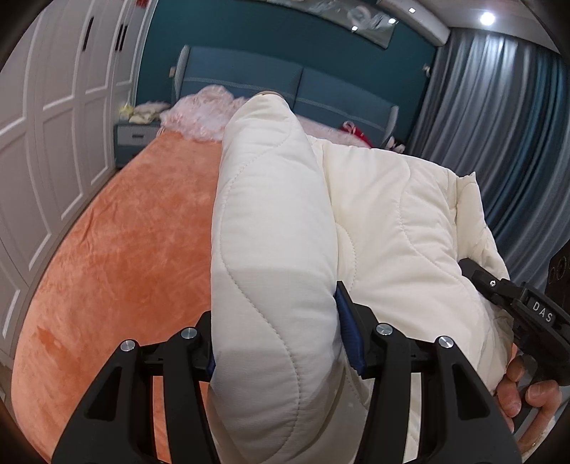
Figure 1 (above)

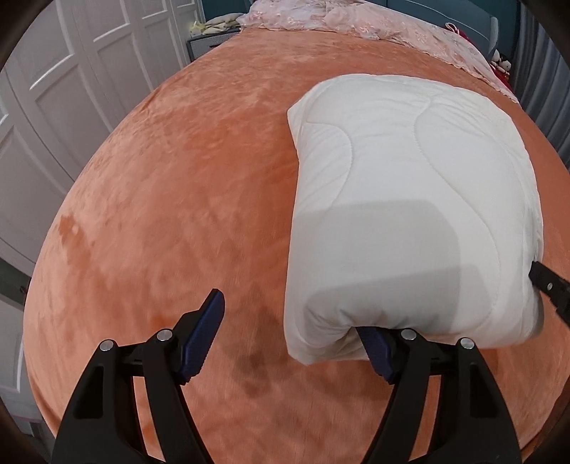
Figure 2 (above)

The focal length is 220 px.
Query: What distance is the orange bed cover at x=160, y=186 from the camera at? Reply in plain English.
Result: Looks like 21.7 cm.
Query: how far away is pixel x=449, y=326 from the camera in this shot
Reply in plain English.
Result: Its depth is about 7.1 cm.
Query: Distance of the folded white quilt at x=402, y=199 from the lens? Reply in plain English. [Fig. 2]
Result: 8.3 cm from the camera.
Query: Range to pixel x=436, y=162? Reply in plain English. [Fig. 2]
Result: 8.7 cm or so.
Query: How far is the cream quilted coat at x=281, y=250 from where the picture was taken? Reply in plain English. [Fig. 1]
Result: Approximately 9.2 cm.
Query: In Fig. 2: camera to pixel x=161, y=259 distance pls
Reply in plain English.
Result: It's roughly 17.4 cm from the lens.
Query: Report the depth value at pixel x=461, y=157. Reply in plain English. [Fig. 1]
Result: 134.1 cm or so.
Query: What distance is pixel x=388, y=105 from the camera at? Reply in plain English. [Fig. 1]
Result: Around 160.0 cm.
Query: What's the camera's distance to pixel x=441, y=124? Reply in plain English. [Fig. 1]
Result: Close to 149.8 cm.
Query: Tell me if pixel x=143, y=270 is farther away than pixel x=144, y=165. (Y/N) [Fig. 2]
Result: N
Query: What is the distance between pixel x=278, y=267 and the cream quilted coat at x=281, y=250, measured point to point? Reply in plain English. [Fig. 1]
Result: About 0.8 cm apart.
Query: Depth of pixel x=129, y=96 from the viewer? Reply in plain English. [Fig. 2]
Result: Roughly 76.7 cm from the viewpoint.
